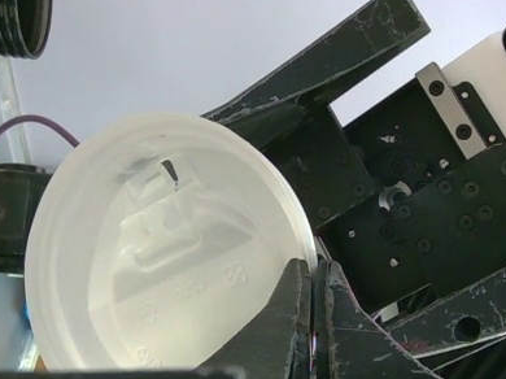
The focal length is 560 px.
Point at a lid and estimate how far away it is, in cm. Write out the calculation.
Location: (171, 230)
Opposite edges: (37, 344), (258, 152)
Span in the image = sqrt((258 - 37)^2 + (344 - 152)^2) = 293 px
Actual span ≈ 8.2 cm
Distance from the camera = focal length * actual span / span in the image = 560 * 8.2 / 293 = 15.7 cm
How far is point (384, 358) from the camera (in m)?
0.081
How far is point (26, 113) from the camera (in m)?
0.777
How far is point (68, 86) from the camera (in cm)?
76.0
